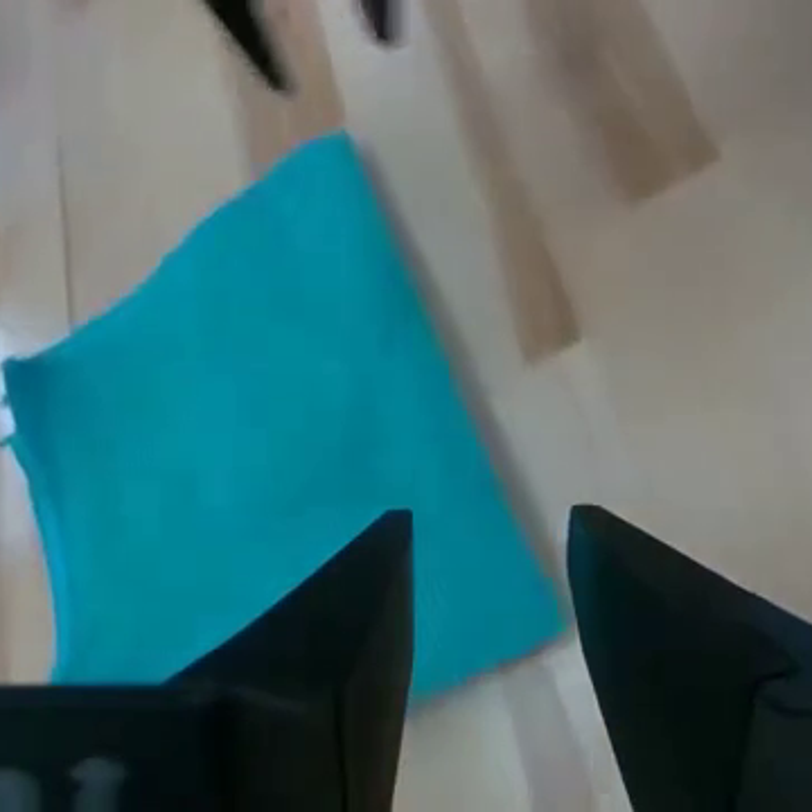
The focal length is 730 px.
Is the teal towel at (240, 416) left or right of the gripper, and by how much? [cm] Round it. Left by 6 centimetres.
